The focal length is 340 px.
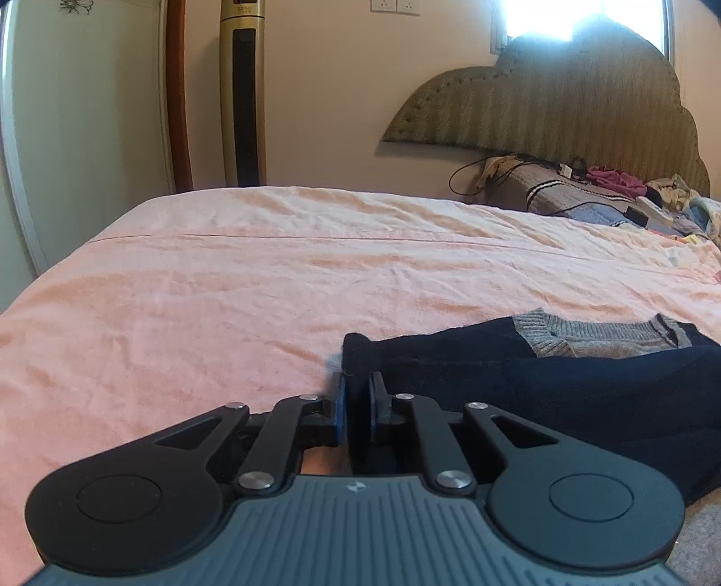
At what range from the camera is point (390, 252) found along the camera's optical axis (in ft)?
0.982

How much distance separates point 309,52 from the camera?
0.840 m

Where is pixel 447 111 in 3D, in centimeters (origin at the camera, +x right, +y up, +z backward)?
(30.2, 62.5, -96.2)

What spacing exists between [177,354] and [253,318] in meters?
0.056

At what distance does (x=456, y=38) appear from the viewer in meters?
0.838

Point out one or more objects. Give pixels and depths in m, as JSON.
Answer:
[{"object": "padded headboard", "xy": [563, 103], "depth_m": 0.911}, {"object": "small dark navy sweater", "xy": [563, 387], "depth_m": 0.154}, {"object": "pink bed sheet", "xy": [270, 288], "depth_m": 0.243}, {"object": "gold tower fan", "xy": [242, 90], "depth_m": 0.741}, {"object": "remote", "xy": [637, 216], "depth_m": 0.630}, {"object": "grey knit collar", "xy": [599, 336], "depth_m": 0.208}]

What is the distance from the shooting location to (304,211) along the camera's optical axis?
374 millimetres

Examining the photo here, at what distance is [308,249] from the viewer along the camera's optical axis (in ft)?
0.970

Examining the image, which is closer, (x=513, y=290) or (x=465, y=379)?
(x=465, y=379)

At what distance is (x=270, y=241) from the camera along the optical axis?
12.05 inches

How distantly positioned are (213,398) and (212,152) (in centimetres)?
112.0

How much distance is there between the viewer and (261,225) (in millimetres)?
335

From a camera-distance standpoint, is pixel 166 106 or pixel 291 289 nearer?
pixel 291 289

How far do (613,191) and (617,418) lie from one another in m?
1.104

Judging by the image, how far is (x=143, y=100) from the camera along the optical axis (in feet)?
2.453

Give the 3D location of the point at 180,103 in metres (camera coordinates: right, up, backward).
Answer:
(-0.595, 0.669, -0.890)

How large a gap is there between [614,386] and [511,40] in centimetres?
125.1

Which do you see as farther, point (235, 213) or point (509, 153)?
point (509, 153)
